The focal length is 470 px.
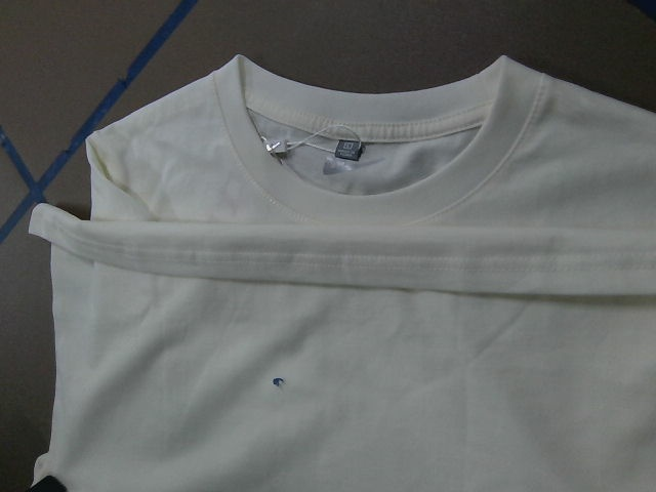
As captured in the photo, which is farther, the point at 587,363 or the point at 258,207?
the point at 258,207

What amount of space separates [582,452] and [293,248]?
19.8 centimetres

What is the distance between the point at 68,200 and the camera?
380 millimetres

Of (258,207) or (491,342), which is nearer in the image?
(491,342)

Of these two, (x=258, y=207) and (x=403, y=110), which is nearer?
(x=403, y=110)

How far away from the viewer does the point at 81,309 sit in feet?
1.249

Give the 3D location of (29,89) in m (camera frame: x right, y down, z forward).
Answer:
(-0.248, -0.128, 0.391)

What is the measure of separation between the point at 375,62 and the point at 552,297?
0.167 metres

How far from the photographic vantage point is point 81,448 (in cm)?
39.3

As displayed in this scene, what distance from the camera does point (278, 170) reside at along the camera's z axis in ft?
1.011

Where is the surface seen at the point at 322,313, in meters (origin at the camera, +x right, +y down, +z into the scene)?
(-0.004, 0.044, 0.302)

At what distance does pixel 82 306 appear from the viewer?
38.0cm

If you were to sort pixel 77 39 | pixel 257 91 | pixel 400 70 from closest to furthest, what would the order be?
pixel 400 70, pixel 257 91, pixel 77 39

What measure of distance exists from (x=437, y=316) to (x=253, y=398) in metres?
0.140

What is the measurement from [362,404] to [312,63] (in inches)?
8.46

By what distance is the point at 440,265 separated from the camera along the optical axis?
27.2 cm

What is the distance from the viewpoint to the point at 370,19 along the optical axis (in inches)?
11.02

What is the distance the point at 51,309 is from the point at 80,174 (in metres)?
0.117

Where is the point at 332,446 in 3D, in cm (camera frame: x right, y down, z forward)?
(0.2, 13.0, 30.4)

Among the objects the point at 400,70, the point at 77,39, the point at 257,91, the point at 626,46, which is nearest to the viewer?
the point at 626,46

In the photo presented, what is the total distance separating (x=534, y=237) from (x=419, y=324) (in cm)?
8.0

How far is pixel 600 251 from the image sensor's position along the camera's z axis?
24.0 centimetres

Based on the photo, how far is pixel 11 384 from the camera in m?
0.424
